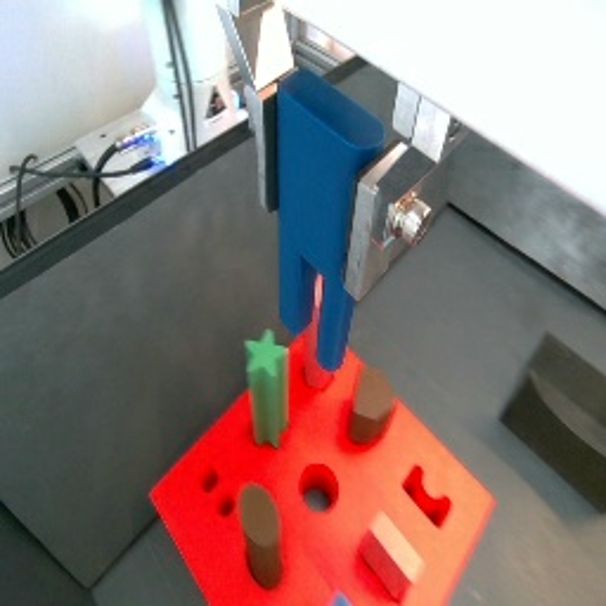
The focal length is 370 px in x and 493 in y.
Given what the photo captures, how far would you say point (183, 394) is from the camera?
39.0 centimetres

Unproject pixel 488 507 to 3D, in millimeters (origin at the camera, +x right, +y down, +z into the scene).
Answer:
(180, 141, 342)

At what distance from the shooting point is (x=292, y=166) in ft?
0.451

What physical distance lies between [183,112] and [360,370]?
0.372 meters

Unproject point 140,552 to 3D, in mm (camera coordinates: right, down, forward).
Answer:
(-153, 183, 362)

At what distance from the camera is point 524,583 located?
35.6 cm

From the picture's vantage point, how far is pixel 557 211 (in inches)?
21.72

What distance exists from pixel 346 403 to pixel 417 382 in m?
0.124

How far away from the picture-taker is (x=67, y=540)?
332 mm

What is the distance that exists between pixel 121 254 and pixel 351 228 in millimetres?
298

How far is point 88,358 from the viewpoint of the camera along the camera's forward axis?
13.48 inches

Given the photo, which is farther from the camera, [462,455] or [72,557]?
[462,455]

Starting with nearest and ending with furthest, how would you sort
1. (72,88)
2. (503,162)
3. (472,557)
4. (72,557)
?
(72,557) < (472,557) < (503,162) < (72,88)

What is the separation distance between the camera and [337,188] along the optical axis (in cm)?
12.4

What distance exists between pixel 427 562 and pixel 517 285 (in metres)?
0.371

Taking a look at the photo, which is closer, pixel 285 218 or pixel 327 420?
pixel 285 218

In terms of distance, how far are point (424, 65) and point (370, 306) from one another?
0.459 meters

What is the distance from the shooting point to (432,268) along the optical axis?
0.564 metres

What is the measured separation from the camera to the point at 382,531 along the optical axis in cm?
28.2

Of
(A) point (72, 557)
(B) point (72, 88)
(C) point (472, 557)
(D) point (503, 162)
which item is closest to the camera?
(A) point (72, 557)

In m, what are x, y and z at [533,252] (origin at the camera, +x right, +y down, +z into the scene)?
(0.365, -0.061, 0.564)

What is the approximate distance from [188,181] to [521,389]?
39.8cm

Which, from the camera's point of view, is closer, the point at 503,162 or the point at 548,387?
the point at 548,387
